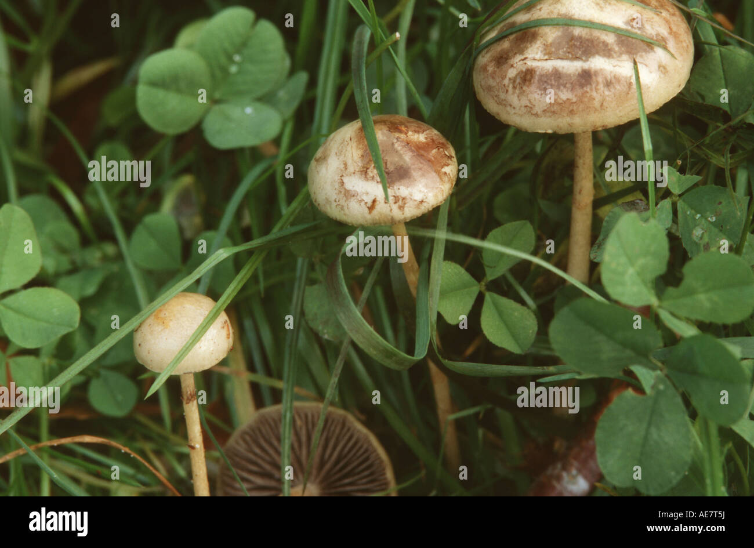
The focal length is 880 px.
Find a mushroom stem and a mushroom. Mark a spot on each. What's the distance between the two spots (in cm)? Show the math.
Mushroom stem: at (432, 369), depth ≈ 19.2 cm
Mushroom: at (408, 199), depth ≈ 16.0 cm
Gap across the image ≈ 3.5 cm
Depth gap = 19.2 − 16.0 = 3.2 cm
Total distance = √(gap across the image² + depth gap²) = √(3.5² + 3.2²) = 4.7 cm
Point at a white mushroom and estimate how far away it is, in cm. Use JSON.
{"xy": [200, 359], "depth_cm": 16.9}
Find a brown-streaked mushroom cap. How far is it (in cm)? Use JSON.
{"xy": [330, 463], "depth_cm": 20.3}
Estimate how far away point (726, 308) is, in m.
0.15
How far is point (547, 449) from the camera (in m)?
0.20
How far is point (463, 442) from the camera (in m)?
0.21
